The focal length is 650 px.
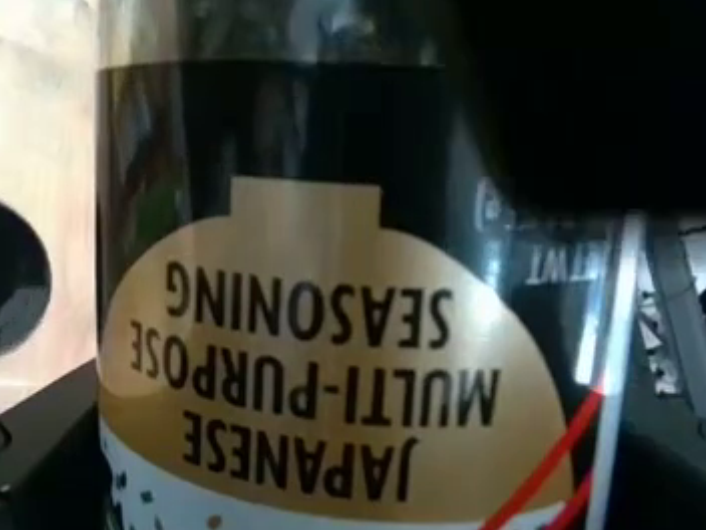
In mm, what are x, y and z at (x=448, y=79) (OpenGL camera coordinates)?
(7, 14, -52)

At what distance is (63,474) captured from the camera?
2.54 inches

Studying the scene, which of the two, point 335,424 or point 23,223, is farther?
point 23,223

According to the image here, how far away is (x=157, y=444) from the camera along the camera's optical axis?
0.059 m

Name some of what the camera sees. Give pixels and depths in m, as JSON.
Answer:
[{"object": "seasoning jar", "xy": [301, 290], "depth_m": 0.054}]

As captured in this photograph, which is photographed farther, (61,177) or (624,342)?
(61,177)

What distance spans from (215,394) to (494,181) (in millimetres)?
30

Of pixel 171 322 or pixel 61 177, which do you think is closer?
pixel 171 322

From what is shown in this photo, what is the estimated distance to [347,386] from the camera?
55mm

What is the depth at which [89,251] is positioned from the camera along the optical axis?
11.81 inches

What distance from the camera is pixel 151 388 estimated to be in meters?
0.059

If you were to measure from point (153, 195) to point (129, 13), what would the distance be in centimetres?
1.7

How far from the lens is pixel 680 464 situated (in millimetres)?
70

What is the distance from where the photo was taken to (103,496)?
0.238 ft

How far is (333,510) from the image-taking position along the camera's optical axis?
5.6 cm

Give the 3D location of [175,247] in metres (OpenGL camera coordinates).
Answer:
(-0.016, 0.002, -0.057)

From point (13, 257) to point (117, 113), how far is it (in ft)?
0.391

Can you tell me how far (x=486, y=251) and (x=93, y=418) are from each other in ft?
0.158
